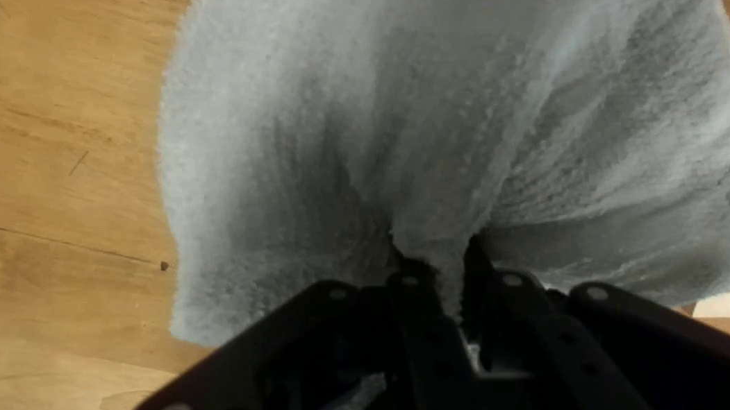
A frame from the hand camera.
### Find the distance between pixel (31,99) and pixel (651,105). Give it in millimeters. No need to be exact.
278 mm

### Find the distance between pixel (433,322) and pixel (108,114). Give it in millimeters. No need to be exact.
232 mm

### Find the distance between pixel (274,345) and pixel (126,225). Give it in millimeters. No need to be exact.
227 mm

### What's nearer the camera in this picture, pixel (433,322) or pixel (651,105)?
Pixel (433,322)

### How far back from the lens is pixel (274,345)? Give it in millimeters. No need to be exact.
97 mm

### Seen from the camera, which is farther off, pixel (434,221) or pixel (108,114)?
Pixel (108,114)

